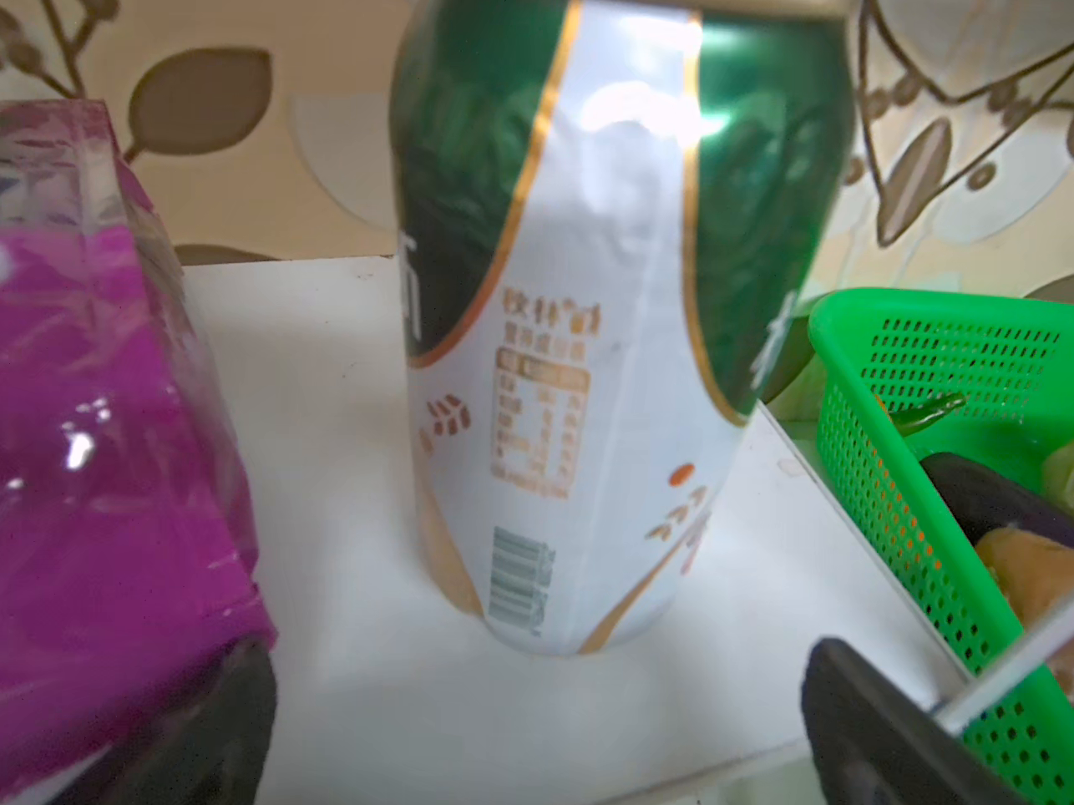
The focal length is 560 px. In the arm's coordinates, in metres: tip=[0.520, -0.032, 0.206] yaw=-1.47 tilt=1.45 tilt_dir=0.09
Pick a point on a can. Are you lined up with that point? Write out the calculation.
Can: at (623, 113)
Spot straight below the gripper: (526, 744)
Error right in the image ≈ 0.002 m
Error up in the image ≈ 0.013 m
Image right, in the arm's axes = (cos(yaw), sin(yaw)) = (cos(-1.47), sin(-1.47)) = (0.101, -0.995)
Image up, in the arm's axes = (-sin(yaw), cos(yaw)) = (0.995, 0.101)
Move = error right × image right + error up × image up = 0.002 × (0.101, -0.995) + 0.013 × (0.995, 0.101) = (0.013, -0.001) m
New position = tip + move = (0.520, -0.032) + (0.013, -0.001) = (0.533, -0.033) m
Distance to move = √(0.013² + (-0.001)²) = 0.013 m
Lined up (within 0.02 m)? 0.013 < 0.02, so yes
